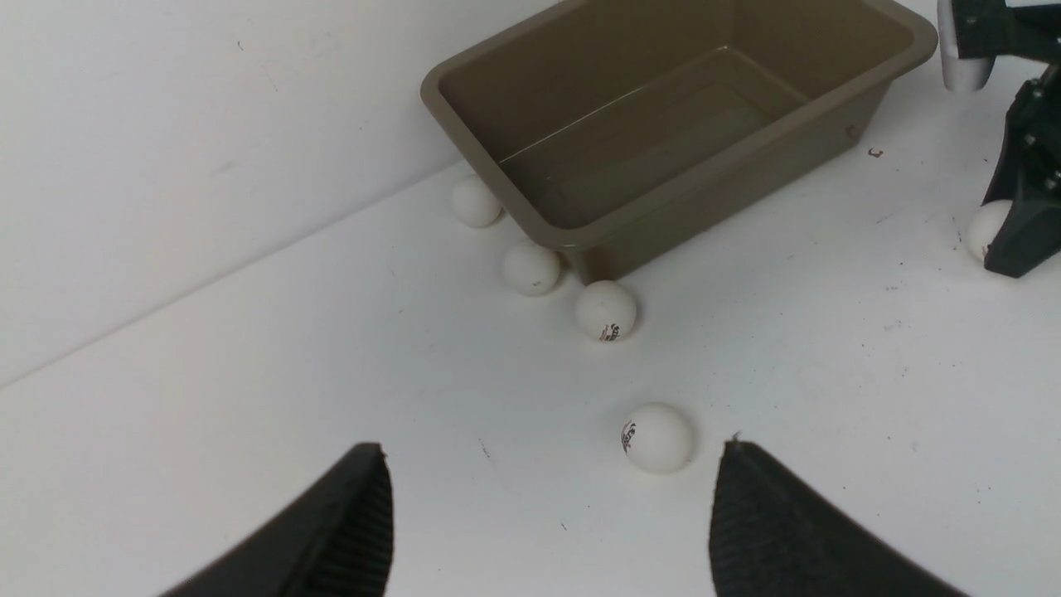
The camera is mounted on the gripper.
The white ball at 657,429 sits 42.1 centimeters from the camera.
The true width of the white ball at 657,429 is 4.1 centimeters.
